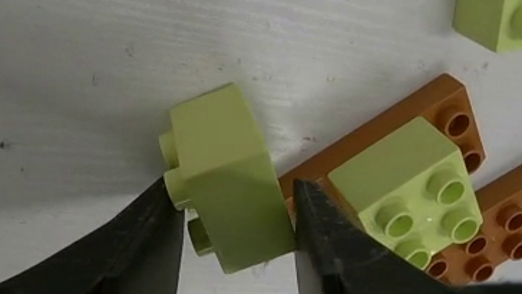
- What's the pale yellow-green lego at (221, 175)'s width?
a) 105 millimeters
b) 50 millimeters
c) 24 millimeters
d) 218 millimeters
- c) 24 millimeters
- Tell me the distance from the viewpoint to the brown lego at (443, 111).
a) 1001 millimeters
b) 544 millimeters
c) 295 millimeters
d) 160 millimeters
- d) 160 millimeters
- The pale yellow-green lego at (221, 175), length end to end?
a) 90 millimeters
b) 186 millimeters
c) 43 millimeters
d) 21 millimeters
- c) 43 millimeters
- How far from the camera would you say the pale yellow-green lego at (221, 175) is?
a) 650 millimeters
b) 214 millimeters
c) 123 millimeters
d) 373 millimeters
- c) 123 millimeters
